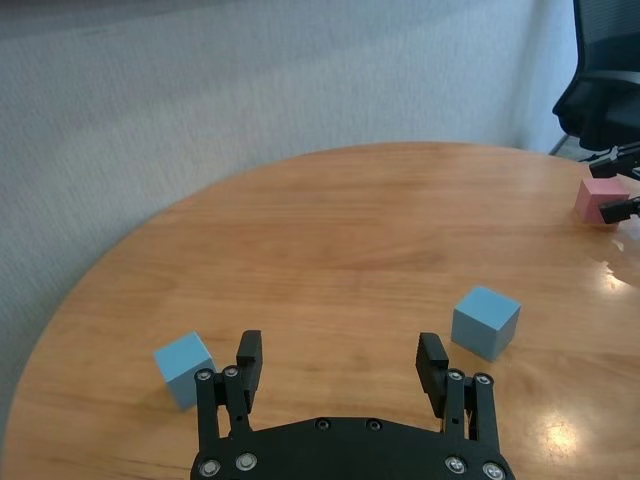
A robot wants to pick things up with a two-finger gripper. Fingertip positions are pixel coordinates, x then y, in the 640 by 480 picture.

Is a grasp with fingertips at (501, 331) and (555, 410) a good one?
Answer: No

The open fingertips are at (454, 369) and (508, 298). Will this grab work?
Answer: Yes

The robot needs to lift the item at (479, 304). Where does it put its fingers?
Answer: [[440, 308], [536, 357]]

